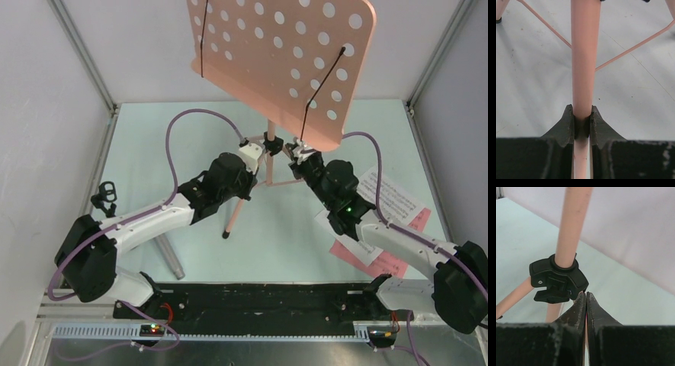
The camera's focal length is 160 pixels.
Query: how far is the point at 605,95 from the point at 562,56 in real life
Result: 112 mm
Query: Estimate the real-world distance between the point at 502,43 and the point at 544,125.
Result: 183 mm
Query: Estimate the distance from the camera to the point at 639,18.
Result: 328 mm
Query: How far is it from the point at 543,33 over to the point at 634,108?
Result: 232 mm
